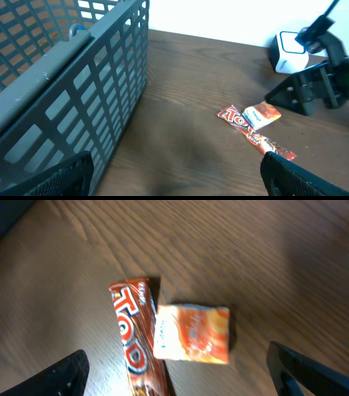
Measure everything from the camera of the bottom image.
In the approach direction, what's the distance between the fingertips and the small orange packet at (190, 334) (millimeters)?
It's 64 mm.
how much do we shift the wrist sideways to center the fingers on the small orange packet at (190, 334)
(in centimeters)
Should be 1.6 cm to the right.
